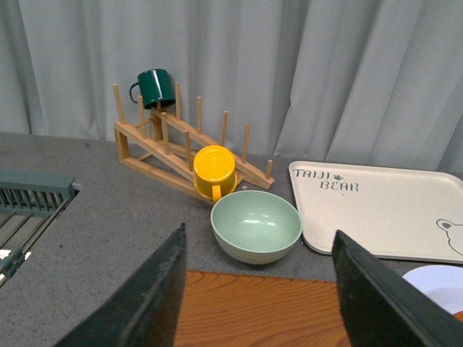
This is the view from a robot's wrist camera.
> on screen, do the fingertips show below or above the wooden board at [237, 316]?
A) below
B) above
B) above
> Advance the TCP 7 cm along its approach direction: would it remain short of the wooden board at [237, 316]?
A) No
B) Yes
B) Yes
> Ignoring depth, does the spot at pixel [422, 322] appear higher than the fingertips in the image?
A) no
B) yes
A) no
